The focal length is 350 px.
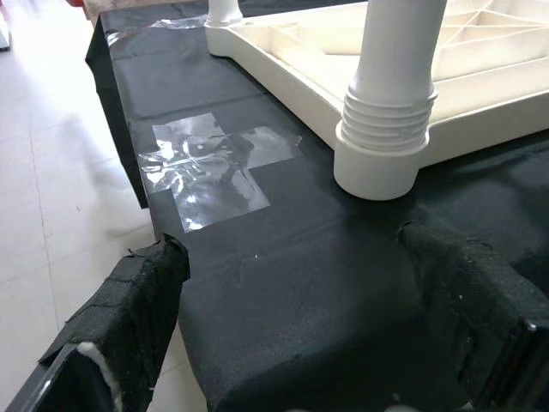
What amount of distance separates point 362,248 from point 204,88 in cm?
26.2

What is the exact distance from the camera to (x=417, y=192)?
221 mm

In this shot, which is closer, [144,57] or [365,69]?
[365,69]

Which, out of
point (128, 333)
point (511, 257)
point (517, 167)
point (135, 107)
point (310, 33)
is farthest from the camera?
point (310, 33)

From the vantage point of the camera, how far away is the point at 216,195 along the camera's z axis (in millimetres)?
230

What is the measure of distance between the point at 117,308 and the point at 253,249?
0.421 feet

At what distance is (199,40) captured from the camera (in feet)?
1.656

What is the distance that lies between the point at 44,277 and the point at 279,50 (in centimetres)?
112.3

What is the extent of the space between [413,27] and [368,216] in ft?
0.332

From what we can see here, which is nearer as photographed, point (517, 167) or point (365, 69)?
point (365, 69)

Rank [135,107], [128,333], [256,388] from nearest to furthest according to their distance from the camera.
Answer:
[128,333] → [256,388] → [135,107]

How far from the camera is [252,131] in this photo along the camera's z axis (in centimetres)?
29.2

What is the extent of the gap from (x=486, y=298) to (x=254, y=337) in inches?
4.24

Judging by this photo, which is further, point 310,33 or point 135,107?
point 310,33

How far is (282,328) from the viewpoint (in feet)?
0.511

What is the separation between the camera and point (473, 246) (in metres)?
0.079

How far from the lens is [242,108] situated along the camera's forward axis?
1.070 feet

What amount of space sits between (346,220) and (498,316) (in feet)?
0.469

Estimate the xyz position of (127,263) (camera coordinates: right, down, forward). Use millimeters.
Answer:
(-35, 14, 80)

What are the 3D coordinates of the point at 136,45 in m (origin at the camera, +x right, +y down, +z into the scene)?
(-0.203, -0.230, 0.499)

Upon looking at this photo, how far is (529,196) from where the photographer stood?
21.5 centimetres

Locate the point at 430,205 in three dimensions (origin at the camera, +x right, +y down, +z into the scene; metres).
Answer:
(0.093, 0.001, 0.211)

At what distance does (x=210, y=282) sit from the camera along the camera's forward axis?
17.7 centimetres
